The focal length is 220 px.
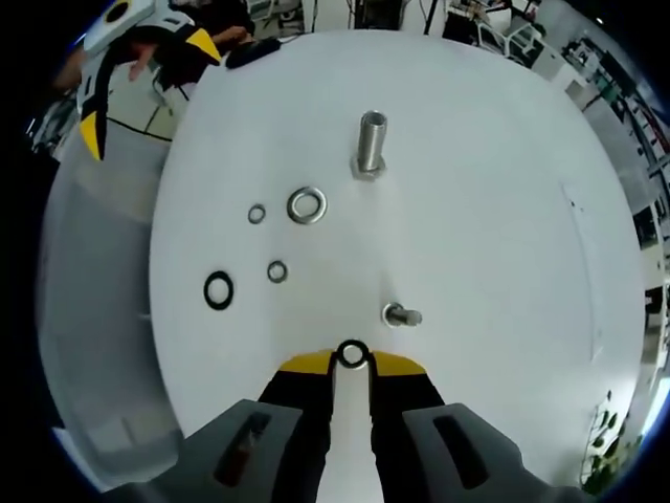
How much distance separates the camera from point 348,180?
0.20 meters

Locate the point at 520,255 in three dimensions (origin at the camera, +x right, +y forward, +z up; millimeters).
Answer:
(191, 182, 1)

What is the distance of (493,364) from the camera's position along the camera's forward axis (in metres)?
0.16

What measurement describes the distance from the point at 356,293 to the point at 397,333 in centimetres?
4.7

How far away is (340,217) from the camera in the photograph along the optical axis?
0.626ft

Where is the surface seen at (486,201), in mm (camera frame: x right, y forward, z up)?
(152, 195, 57)

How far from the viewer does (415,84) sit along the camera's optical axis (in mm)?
238

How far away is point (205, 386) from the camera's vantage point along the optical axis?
0.514 ft

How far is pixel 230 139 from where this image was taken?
0.708 feet

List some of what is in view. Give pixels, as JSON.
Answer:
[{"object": "small washer", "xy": [353, 354]}]

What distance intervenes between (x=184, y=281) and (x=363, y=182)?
0.657 feet

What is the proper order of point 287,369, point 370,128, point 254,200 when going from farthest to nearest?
point 254,200 > point 370,128 > point 287,369

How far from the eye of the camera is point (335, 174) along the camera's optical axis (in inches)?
7.91

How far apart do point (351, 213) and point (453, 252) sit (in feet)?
0.33

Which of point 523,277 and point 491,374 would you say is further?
point 523,277

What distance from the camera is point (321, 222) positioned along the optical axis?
190mm

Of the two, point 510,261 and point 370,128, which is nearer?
point 370,128

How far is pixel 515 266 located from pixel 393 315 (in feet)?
0.48
